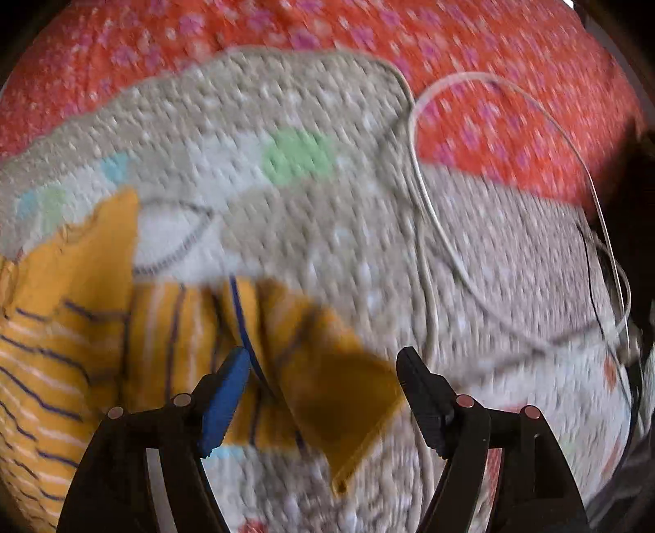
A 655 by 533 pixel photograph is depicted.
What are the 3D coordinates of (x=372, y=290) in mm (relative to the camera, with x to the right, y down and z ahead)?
(36, 7, 186)

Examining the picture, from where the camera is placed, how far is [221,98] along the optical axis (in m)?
0.20

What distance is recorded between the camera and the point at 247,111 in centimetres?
21.4

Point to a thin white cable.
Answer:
(458, 266)

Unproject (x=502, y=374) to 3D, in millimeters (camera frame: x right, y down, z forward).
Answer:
(144, 75, 155)

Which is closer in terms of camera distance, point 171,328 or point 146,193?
point 171,328

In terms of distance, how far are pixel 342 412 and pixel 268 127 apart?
0.26 meters

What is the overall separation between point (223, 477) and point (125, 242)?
0.719ft

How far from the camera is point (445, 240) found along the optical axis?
0.660 feet

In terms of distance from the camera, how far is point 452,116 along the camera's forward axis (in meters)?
0.24

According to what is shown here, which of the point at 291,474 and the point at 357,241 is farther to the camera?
the point at 357,241

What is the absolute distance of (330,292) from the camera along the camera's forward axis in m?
0.19

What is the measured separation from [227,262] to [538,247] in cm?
40.0

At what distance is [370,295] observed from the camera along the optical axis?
18.4cm

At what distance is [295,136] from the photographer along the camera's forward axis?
9.22 inches

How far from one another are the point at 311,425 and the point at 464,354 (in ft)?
0.41

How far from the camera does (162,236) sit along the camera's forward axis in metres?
0.23

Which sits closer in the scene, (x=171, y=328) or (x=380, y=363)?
(x=380, y=363)
